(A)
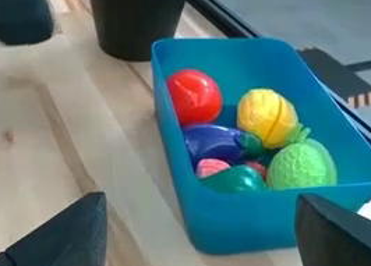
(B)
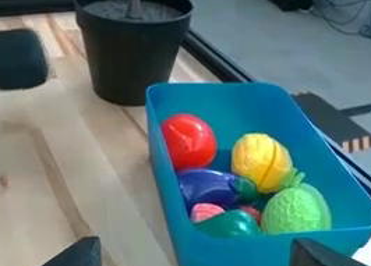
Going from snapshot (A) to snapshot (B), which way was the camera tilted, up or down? up
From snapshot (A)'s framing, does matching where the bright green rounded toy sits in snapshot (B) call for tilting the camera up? yes
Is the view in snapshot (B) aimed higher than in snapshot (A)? yes
